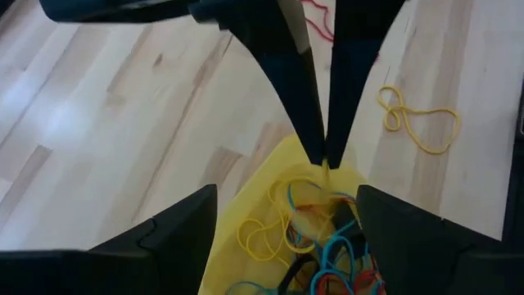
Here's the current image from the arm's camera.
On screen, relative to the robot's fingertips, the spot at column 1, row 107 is higher.
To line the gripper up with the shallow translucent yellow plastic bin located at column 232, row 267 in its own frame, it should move 4.4 centimeters to the left and 15.5 centimeters down.
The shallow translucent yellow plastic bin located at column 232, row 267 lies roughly 20.3 centimeters from the fingertips.
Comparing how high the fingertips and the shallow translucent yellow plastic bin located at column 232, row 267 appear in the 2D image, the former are higher.
